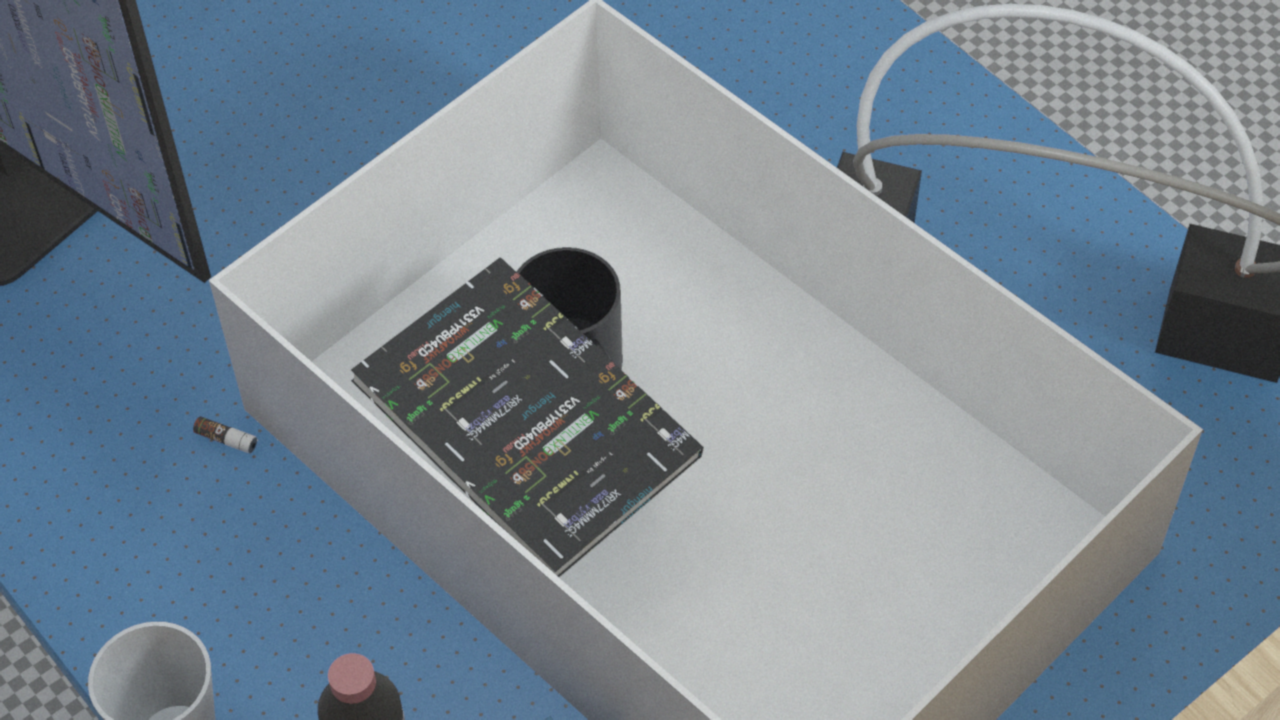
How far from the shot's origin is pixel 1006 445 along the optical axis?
1766mm

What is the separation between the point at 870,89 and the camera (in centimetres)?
176.1

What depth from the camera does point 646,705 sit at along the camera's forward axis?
5.000ft

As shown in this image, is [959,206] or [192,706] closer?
[192,706]

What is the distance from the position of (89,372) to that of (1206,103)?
1.919 m

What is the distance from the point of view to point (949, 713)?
151.5 cm

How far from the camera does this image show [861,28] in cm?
202.8

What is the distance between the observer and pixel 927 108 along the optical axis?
1.972 metres

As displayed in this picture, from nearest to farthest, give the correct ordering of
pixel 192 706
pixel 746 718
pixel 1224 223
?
pixel 192 706
pixel 746 718
pixel 1224 223

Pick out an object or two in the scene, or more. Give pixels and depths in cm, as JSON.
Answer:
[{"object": "book", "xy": [527, 416], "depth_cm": 165.4}]

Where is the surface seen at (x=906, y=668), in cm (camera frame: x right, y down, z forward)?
(19.5, 22.6, 165.5)

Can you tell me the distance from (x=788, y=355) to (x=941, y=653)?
0.945ft

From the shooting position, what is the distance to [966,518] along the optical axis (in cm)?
172.8

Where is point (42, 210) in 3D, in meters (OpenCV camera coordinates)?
(-0.504, -0.126, 1.904)

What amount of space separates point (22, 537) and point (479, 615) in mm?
362

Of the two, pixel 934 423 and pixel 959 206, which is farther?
pixel 959 206

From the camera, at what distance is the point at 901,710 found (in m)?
1.635

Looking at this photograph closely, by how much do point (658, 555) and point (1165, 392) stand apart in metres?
0.430
